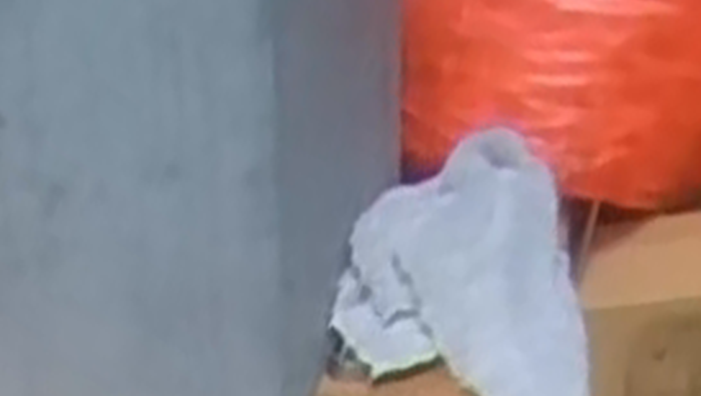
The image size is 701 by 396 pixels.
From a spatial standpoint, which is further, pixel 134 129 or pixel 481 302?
pixel 481 302

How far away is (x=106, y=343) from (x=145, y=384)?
0.029 meters

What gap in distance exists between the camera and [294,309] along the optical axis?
30.94 inches

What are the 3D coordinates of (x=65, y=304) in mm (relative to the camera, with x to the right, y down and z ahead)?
(-138, 52, 787)

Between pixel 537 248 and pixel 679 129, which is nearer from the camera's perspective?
pixel 537 248

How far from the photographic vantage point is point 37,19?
72.1 centimetres

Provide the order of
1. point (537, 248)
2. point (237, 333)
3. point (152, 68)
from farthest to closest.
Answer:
point (537, 248) → point (237, 333) → point (152, 68)

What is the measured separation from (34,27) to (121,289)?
13.3 cm

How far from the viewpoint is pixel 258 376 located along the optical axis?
0.795m

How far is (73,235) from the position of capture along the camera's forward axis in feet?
2.513

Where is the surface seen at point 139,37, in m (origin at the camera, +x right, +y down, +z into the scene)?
(-0.090, -0.069, 0.703)

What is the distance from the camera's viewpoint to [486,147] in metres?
0.978

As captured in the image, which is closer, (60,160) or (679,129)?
(60,160)

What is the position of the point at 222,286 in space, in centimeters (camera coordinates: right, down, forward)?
(-6.1, 4.3, 77.0)

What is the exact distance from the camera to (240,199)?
749 millimetres

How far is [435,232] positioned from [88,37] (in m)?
0.246

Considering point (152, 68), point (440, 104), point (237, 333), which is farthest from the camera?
point (440, 104)

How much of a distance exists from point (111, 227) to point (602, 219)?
448 mm

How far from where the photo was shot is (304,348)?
79.6 centimetres

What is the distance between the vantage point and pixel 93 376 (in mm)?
805

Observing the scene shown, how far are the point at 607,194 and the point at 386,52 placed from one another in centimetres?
23.4

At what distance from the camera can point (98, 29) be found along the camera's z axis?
710 mm
